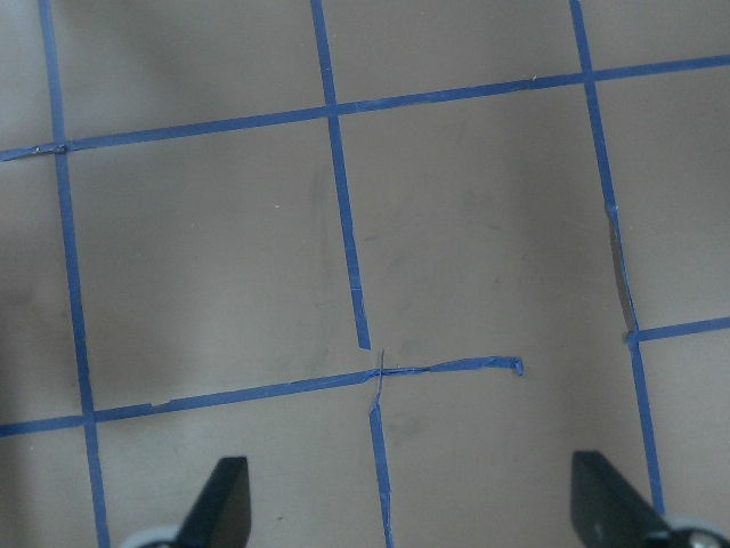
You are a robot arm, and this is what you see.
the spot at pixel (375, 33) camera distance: 47 cm.
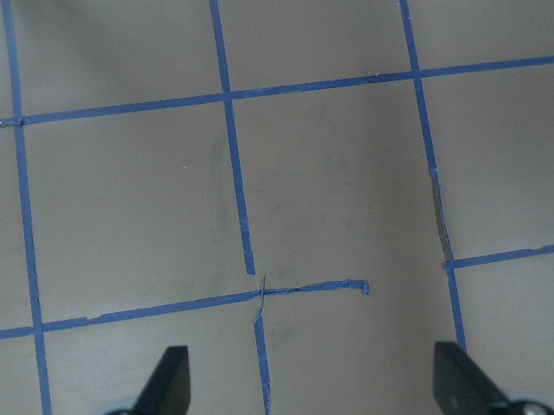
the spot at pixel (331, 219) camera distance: 48 cm.
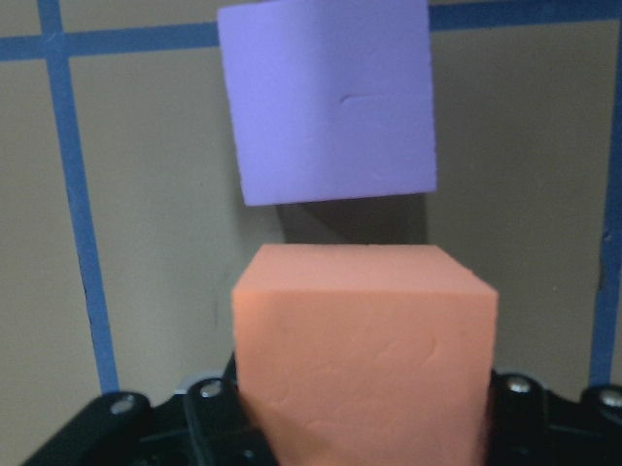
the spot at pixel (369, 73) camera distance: 13 cm.
